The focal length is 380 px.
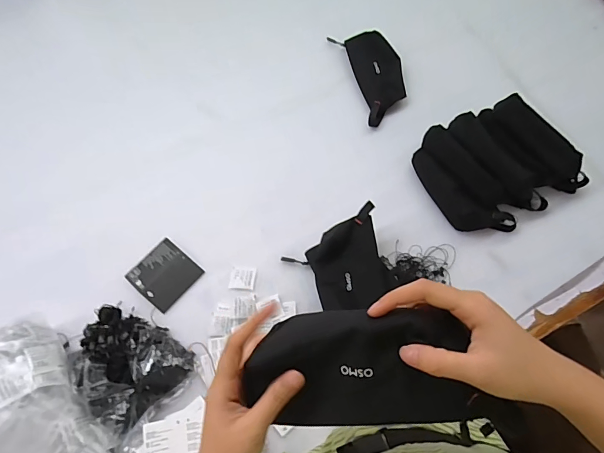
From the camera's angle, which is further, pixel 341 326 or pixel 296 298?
pixel 296 298

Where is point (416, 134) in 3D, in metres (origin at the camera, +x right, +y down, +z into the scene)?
(0.223, -0.179, 0.714)

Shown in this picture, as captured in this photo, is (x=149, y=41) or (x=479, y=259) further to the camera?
(x=149, y=41)

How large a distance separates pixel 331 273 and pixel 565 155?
1.433 feet

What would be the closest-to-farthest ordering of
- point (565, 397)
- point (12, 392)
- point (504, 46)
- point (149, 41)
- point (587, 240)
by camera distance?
point (565, 397)
point (12, 392)
point (587, 240)
point (504, 46)
point (149, 41)

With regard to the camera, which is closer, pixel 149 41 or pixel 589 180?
pixel 589 180

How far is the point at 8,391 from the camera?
528 mm

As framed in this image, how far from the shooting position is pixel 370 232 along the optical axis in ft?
1.885

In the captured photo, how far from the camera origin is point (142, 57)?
932mm

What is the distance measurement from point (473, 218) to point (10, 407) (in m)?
0.714

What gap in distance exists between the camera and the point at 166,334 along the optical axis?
603 millimetres

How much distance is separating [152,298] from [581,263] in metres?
0.696

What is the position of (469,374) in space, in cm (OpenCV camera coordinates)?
(11.7, 10.3, 25.3)

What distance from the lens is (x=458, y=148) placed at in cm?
62.9

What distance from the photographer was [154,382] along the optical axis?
0.554 metres

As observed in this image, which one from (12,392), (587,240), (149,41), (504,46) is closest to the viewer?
(12,392)

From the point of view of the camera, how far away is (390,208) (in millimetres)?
659

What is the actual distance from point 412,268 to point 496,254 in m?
0.146

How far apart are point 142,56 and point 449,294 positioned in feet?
3.072

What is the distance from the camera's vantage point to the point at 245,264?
0.649m

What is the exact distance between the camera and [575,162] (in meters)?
0.588

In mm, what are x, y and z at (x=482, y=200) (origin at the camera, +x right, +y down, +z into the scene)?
(298, -43, 597)

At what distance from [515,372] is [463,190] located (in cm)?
41.6
